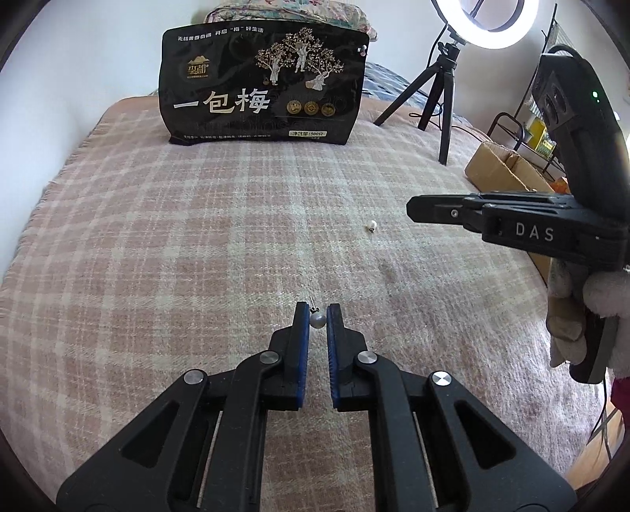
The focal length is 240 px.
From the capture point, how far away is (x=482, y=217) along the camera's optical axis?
0.094 metres

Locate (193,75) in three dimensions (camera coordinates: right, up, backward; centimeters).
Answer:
(-13.3, 18.8, -19.0)

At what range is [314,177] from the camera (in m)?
0.233

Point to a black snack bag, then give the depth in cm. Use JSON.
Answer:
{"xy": [260, 87], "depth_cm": 22.4}

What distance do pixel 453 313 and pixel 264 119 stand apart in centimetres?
27.3

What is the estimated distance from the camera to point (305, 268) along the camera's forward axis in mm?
167

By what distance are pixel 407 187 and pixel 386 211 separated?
2.31 inches

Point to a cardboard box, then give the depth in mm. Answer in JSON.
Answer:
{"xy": [500, 169], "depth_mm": 240}

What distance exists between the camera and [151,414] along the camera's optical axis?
0.045m

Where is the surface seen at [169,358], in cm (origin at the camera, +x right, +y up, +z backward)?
(-8.5, -6.4, -11.2)

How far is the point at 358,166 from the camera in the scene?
0.262 m

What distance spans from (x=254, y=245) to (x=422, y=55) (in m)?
1.871

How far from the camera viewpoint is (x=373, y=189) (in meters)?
0.238

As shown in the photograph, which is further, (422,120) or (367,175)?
(422,120)

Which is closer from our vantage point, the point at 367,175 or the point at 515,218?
the point at 515,218

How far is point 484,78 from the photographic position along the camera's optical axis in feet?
4.121

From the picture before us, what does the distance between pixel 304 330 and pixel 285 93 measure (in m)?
0.251

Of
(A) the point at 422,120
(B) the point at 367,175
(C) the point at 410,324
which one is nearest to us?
(C) the point at 410,324

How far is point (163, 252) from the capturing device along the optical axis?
0.152 m
